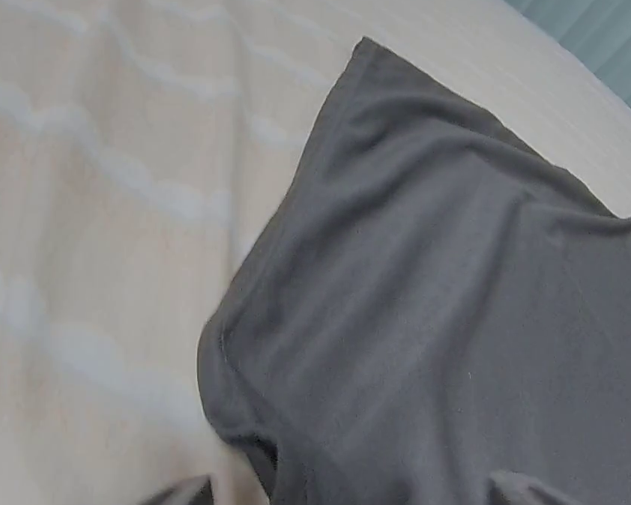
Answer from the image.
1. Are the camera and point (x=296, y=324) less than 70 mm apart? Yes or no?
No
2. the depth at point (x=576, y=426)? Use mm. Tell me briefly.
The camera is separated from point (x=576, y=426) by 173 mm.
3. What's the camera depth reading for point (x=551, y=402)? Use mm. Tell me briefly.
In camera coordinates, point (x=551, y=402) has a depth of 176 mm.
4. Looking at this photo, what's the depth of point (x=368, y=397)? Use mm. Answer in a sentence.
Seen from the camera, point (x=368, y=397) lies at a depth of 140 mm.
5. In this picture, how far from the camera is point (x=108, y=158)? Use mm. Tell me briefly.
The camera is separated from point (x=108, y=158) by 161 mm.
6. What is the depth value of point (x=397, y=145)? Use mm. Tell me briefly.
The distance from the camera to point (x=397, y=145) is 235 mm.
7. From where this photo was taken, how far away is point (x=172, y=475)? Use mm. Tell me briefly.
The picture puts point (x=172, y=475) at a depth of 107 mm.
